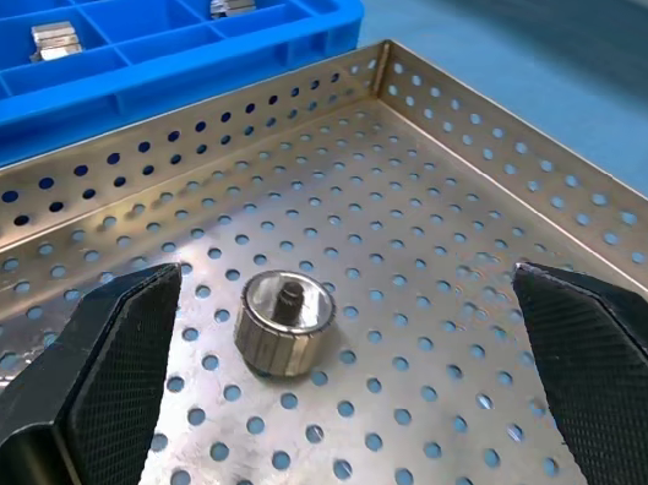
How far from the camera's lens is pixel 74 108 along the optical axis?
192 mm

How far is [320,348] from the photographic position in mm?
187

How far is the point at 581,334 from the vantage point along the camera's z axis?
3.21 inches

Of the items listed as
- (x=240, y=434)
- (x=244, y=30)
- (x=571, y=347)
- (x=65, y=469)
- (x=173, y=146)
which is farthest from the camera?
(x=244, y=30)

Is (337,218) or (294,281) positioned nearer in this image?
(294,281)

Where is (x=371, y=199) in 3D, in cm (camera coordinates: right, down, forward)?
(2.4, -2.2, 24.6)

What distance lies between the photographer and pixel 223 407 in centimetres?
16.7

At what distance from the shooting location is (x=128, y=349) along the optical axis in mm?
71

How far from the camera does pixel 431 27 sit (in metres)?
0.372

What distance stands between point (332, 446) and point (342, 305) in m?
0.057

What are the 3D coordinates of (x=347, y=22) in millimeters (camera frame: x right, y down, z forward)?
(12, -118, 257)

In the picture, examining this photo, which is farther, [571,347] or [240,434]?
[240,434]

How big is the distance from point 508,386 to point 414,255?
6.8cm

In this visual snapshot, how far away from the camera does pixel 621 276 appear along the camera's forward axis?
234mm

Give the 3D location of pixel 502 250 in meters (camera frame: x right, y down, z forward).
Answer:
(0.085, 0.004, 0.235)

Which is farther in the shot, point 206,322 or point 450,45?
point 450,45

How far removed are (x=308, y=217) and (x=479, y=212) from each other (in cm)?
8.8

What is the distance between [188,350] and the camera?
179mm

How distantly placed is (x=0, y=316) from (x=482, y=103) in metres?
0.242

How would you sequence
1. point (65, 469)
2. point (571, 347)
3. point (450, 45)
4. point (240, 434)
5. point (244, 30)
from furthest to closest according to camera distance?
1. point (450, 45)
2. point (244, 30)
3. point (240, 434)
4. point (571, 347)
5. point (65, 469)

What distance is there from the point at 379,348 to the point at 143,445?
0.414ft

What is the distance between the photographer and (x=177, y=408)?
165 millimetres

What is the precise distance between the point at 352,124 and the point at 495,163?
81mm
